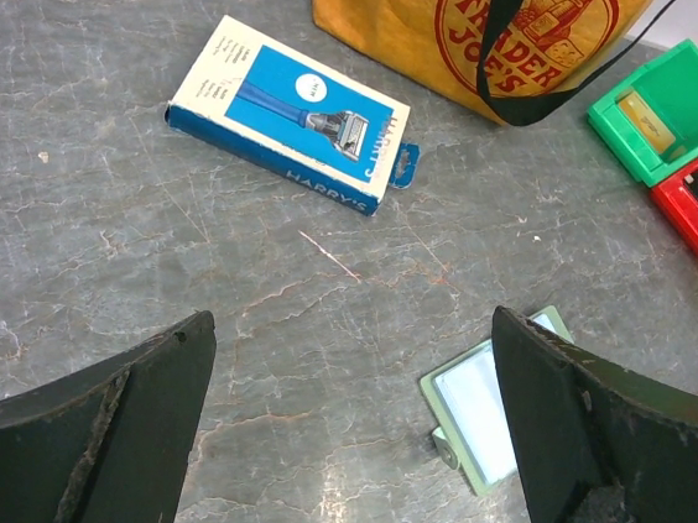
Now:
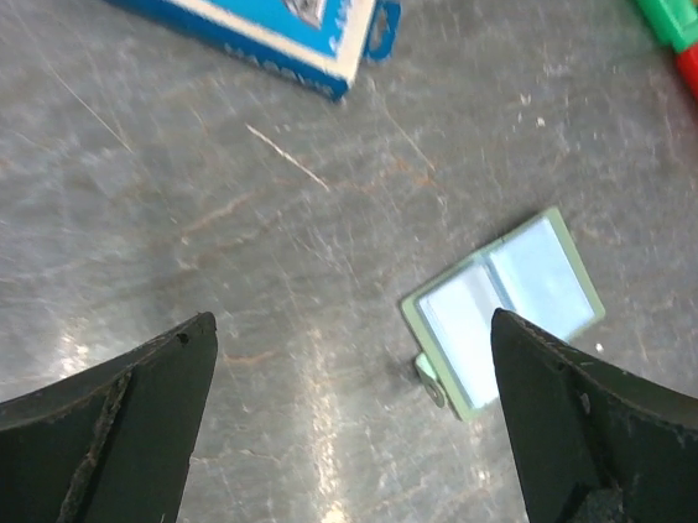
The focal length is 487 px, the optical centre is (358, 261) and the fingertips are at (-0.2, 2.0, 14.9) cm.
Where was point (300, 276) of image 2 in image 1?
[334, 350]
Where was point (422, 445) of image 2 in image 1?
[439, 516]
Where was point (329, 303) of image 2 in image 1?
[358, 375]
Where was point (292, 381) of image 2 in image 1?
[324, 441]
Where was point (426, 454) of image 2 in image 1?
out of view
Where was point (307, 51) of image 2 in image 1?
[348, 178]
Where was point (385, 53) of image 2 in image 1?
[407, 182]
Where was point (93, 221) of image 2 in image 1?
[177, 294]
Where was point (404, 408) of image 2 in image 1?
[422, 477]
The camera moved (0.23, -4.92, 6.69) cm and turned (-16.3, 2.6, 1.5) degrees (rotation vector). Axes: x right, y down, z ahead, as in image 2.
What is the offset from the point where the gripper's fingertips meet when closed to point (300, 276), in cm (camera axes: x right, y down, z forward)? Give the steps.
In image 1: (334, 350)
Lens distortion: small
With the camera's turn undone = (334, 350) rotated by (16.3, -2.6, -1.5) degrees = (313, 211)
Shift in y = 211 - 276 = -65 px
Pixels from centre = 211 - 261 = -50 px
Depth = (focal length * move down - pixels from centre * move ahead) / shift = (487 * (-4.92) - (-50) * 6.69) / (-65) = (-2396.04 - (-334.5)) / (-65) = -2061.54 / (-65) = 31.7 cm
Right of the camera = (x - centre x) * depth / focal length = (300 - 358) * 31.7 / 487 = -3.8 cm
Down from the camera = (y - centre y) * depth / focal length = (276 - 261) * 31.7 / 487 = 1.0 cm
Offset = (right, down, depth) - fingertips = (-3.8, 1.0, 31.7) - (-0.2, 2.0, 14.9) = (-3.6, -1.0, 16.8) cm
Between the fingers? no
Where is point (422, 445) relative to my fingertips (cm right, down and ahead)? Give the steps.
In image 1: (439, 516)
Lens distortion: small
With the camera's turn undone = (439, 516) rotated by (16.3, -2.6, -1.5) degrees = (414, 356)
Shift in y = 356 - 445 = -89 px
Pixels from centre = 356 - 261 = 95 px
Depth = (focal length * move down - pixels from centre * move ahead) / shift = (487 * (-4.92) - 95 * 6.69) / (-89) = (-2396.04 - 635.55) / (-89) = -3031.59 / (-89) = 34.1 cm
Right of the camera ~ 4.5 cm
Down from the camera ~ 13.1 cm
Offset = (right, down, depth) - fingertips = (4.5, 13.1, 34.1) - (-0.2, 2.0, 14.9) = (4.7, 11.1, 19.2) cm
Between the fingers? no
